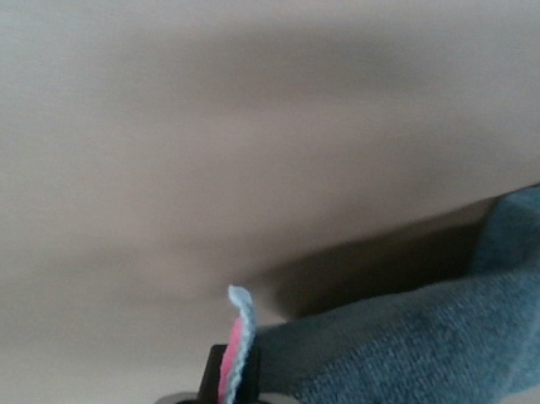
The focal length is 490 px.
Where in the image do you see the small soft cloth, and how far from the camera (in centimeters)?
(456, 335), 17.4 centimeters

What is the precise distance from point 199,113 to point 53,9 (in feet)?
0.216

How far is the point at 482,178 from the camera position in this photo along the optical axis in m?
0.232

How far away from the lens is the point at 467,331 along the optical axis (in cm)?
17.7

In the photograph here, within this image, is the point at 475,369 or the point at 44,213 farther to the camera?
the point at 44,213

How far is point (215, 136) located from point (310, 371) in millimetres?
103

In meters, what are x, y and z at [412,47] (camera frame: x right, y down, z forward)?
(0.060, -0.065, 0.203)

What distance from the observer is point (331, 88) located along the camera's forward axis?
20.5 centimetres

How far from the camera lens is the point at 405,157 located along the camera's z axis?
0.222m

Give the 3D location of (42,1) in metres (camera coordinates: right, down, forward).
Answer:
(-0.084, -0.074, 0.177)

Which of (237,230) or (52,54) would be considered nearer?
(52,54)

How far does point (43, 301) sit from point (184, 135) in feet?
0.334

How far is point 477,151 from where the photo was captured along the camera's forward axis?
0.226 meters

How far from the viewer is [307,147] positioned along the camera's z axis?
21.3 cm

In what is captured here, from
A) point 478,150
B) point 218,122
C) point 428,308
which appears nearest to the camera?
point 428,308

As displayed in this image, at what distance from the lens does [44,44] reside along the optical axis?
0.183 meters

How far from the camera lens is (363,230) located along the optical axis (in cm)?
23.3
